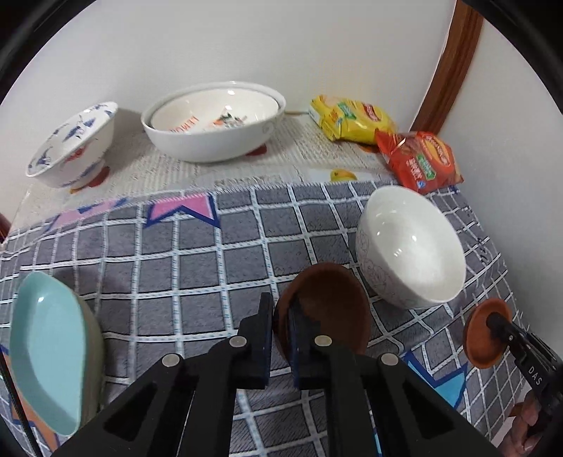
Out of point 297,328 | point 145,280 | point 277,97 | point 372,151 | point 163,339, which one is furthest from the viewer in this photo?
point 372,151

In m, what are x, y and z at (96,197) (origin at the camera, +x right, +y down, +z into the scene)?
(-0.244, -0.064, 0.210)

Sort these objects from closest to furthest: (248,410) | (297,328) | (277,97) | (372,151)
1. (297,328)
2. (248,410)
3. (277,97)
4. (372,151)

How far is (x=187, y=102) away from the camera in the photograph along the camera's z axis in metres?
0.271

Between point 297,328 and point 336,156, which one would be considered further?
point 336,156

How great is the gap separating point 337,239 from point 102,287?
0.240 metres

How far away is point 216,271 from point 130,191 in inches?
6.53

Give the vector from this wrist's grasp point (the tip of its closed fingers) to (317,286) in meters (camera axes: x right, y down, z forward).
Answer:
(0.025, -0.009, 0.000)

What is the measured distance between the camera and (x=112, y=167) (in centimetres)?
24.4

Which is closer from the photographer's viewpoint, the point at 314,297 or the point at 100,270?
the point at 314,297

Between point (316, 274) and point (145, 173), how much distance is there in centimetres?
25.7

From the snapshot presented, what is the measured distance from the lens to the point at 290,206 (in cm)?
22.7

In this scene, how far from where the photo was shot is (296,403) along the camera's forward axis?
129mm

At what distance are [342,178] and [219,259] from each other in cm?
18.1

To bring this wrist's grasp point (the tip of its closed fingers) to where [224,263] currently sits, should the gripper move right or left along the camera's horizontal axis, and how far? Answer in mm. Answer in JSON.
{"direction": "left", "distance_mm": 47}

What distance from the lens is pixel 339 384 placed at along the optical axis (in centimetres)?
5.4

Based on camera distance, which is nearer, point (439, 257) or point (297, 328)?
point (297, 328)

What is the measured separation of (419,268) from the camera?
0.635 feet

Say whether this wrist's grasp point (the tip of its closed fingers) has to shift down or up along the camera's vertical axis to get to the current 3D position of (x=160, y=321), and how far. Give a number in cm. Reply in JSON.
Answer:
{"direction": "down", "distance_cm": 2.9}

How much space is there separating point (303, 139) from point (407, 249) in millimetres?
228

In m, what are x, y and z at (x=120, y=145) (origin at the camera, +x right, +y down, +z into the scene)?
(-0.276, -0.174, 0.275)

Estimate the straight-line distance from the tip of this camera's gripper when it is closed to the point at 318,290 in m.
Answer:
0.026

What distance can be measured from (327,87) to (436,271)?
15.22 inches

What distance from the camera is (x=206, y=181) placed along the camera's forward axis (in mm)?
227

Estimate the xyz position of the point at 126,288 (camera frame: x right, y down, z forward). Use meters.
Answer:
(-0.138, 0.040, 0.160)

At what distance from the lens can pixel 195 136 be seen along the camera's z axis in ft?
0.615

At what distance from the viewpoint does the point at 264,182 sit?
23.6 centimetres
